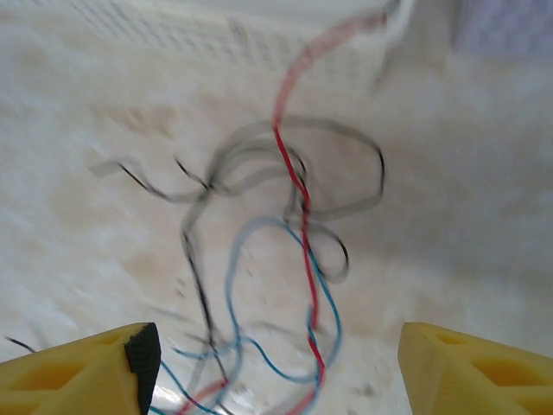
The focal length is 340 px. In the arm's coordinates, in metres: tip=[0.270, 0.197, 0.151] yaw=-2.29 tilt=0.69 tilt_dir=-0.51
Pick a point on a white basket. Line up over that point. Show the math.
White basket: pixel (262, 38)
Where the gripper would land: (313, 308)
Offset right in the picture ≈ -0.020 m
Offset up in the picture ≈ 0.157 m
Picture right, in the arm's axes = (cos(yaw), sin(yaw)) = (cos(-2.29), sin(-2.29)) = (-0.659, -0.752)
Picture up, in the arm's axes = (-sin(yaw), cos(yaw)) = (0.752, -0.659)
Move = offset right × picture right + offset up × picture up = -0.020 × (-0.659, -0.752) + 0.157 × (0.752, -0.659) = (0.131, -0.088) m
New position = tip + move = (0.270, 0.197) + (0.131, -0.088) = (0.401, 0.109) m
Length of the move = √(0.131² + (-0.088)²) = 0.158 m
Lined up before the move (within 0.02 m)? 0.158 ≥ 0.02, so no
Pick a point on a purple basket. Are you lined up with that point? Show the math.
Purple basket: pixel (507, 28)
Where the gripper would land: (313, 308)
Offset right in the picture ≈ 0.127 m
Offset up in the picture ≈ 0.167 m
Picture right, in the arm's axes = (cos(yaw), sin(yaw)) = (cos(-2.29), sin(-2.29)) = (-0.659, -0.752)
Picture up, in the arm's axes = (-sin(yaw), cos(yaw)) = (0.752, -0.659)
Move = offset right × picture right + offset up × picture up = 0.127 × (-0.659, -0.752) + 0.167 × (0.752, -0.659) = (0.042, -0.206) m
New position = tip + move = (0.270, 0.197) + (0.042, -0.206) = (0.312, -0.009) m
Length of the move = √(0.042² + (-0.206)²) = 0.210 m
Lined up (within 0.02 m)? 0.210 ≥ 0.02, so no
